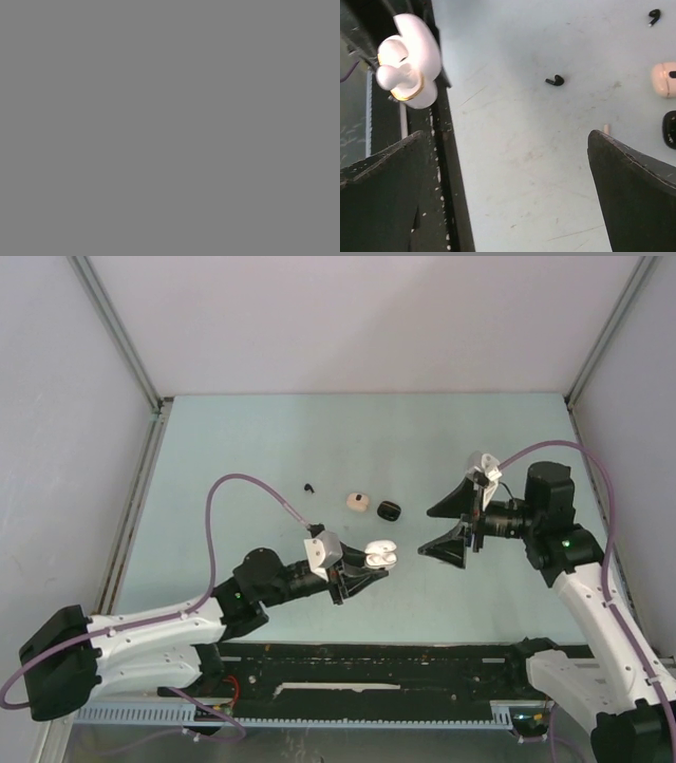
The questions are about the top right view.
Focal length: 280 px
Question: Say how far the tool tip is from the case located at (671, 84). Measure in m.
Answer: 0.319 metres

